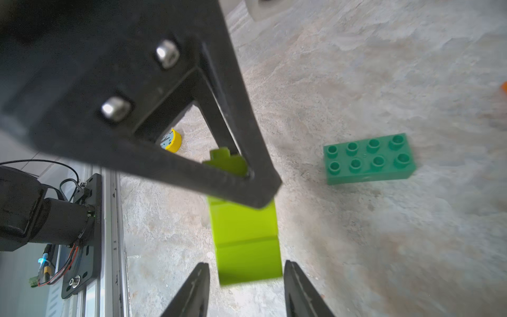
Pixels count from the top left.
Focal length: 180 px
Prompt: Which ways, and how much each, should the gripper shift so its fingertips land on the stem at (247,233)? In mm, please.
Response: Right by 0 mm, up by 24 mm, forward by 0 mm.

